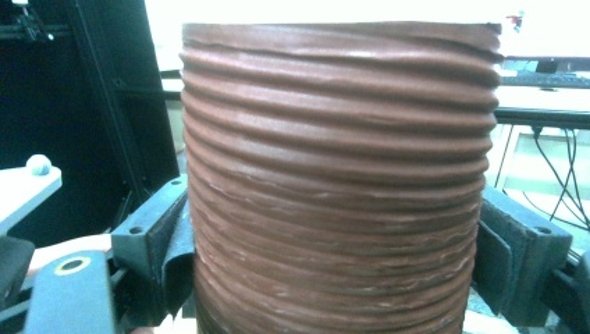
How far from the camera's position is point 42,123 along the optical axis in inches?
45.82

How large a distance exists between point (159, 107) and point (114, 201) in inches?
21.08

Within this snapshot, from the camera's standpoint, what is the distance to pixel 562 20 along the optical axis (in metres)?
1.246

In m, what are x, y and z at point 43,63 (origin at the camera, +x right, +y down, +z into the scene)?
(-0.952, -0.393, 1.139)

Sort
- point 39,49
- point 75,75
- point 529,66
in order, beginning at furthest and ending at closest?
1. point 529,66
2. point 75,75
3. point 39,49

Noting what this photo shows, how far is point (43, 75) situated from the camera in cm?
114.6

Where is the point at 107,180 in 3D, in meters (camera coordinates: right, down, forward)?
(-0.874, 0.062, 1.407)

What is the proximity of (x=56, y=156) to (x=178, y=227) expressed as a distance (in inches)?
58.13

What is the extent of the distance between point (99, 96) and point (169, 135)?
0.325 m

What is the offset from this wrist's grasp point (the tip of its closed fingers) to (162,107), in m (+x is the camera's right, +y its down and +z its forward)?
(-0.572, -0.258, 1.168)

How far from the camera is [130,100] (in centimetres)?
131.1

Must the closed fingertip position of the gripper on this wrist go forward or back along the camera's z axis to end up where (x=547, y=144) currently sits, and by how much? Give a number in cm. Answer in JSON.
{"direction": "forward", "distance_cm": 103.8}

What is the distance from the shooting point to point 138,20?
3.847 ft

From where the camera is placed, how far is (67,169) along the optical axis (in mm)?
1256

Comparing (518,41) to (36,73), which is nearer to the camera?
(36,73)

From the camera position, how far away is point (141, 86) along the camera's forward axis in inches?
49.76

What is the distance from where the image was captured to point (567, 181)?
114.2 cm

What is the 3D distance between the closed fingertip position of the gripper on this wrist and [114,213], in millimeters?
1628

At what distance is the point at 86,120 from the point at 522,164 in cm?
184.6

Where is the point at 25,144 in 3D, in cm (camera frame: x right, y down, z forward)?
(-101.0, -8.6, 112.7)

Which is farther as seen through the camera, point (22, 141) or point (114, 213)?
point (114, 213)

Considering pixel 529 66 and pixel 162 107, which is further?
pixel 529 66

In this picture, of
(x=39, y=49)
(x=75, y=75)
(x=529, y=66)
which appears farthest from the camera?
(x=529, y=66)

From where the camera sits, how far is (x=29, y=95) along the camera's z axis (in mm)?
1119

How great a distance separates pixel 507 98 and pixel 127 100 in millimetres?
1526

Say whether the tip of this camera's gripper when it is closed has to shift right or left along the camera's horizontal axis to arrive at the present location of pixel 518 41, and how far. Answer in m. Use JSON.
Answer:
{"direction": "right", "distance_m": 0.988}

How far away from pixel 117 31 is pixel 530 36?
5.743ft
